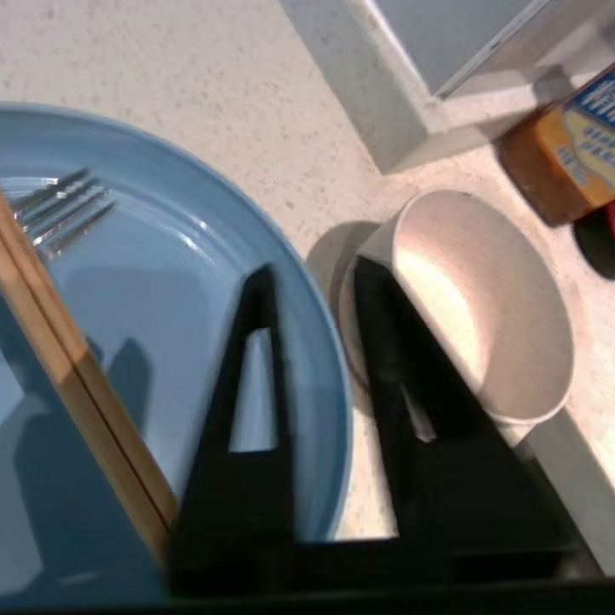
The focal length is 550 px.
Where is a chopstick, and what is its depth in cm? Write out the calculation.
Pixel: (53, 334)
Edges: (11, 310), (54, 286)
Apparent size = √((54 − 11)² + (310 − 286)²) = 49 px
Physical size ≈ 1.5 cm
Distance = focal length × physical size ÷ apparent size = 550 × 1.5 ÷ 49 = 16.8 cm
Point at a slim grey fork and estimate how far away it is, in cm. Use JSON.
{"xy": [57, 214], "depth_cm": 19.3}
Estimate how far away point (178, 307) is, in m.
0.21
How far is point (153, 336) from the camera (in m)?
0.20
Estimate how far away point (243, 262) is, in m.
0.22
